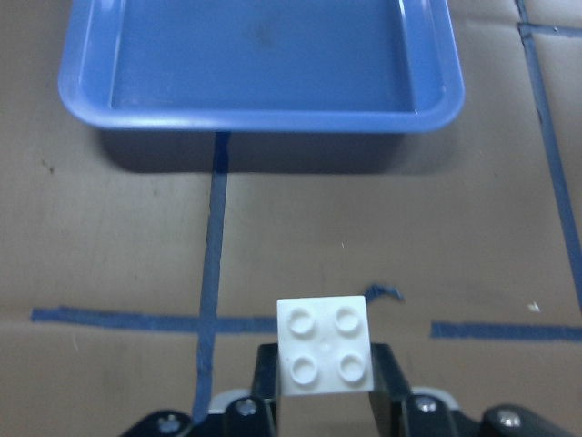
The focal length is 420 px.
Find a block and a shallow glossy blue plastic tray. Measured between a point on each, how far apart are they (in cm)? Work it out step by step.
Block: pixel (322, 331), depth ≈ 14.7 cm
Shallow glossy blue plastic tray: pixel (316, 66), depth ≈ 32.2 cm
Gap in the image plane ≈ 15.6 cm
Depth gap = 32.2 − 14.7 = 17.5 cm
Total distance = √(gap in the image plane² + depth gap²) = √(15.6² + 17.5²) = 23.4 cm
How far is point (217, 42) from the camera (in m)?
0.324
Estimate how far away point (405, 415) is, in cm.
11.0
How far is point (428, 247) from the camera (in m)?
0.277
